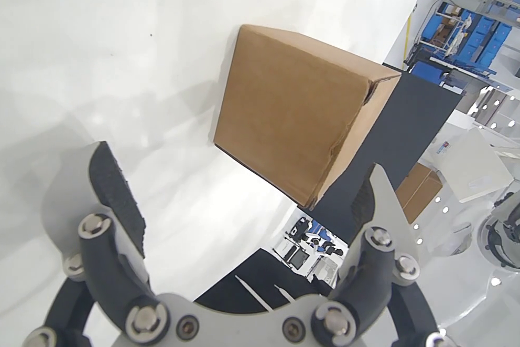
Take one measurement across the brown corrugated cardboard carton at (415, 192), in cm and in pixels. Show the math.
Real span ≈ 13.8 cm
Endpoints: (402, 181), (428, 203)
Span in pixels = √((428 - 402)² + (203 - 181)²) = 34 px
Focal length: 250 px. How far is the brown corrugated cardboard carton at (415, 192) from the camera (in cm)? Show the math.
Depth = focal length · real span / span in pixels = 250 · 13.8 / 34 = 101.5 cm
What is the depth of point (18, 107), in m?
0.085
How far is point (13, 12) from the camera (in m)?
0.070
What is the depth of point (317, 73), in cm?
12.9
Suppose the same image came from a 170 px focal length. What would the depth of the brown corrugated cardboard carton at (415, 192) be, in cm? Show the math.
Depth = focal length · real span / span in pixels = 170 · 13.8 / 34 = 69.0 cm
